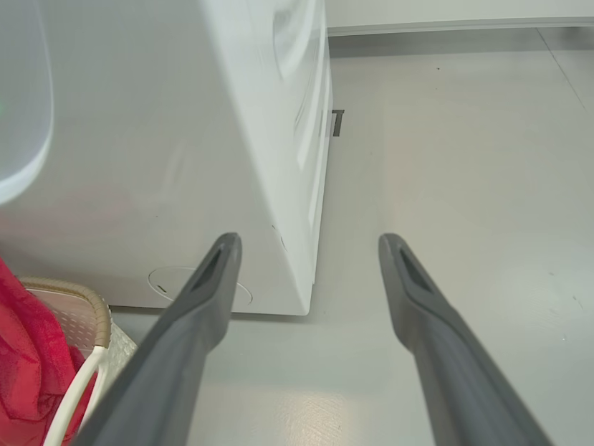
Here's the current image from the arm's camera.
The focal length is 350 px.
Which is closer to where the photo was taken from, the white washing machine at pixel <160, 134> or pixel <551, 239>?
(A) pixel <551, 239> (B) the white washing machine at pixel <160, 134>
B
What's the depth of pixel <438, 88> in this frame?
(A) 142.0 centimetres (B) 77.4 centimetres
B
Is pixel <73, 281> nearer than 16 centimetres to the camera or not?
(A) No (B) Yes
A
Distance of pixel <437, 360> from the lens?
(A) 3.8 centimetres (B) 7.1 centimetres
B
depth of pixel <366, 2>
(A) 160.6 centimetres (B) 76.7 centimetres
B
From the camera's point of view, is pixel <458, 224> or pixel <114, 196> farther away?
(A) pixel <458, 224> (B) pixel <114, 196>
A
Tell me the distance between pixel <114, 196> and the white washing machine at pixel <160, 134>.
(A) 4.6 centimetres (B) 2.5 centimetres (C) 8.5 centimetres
C
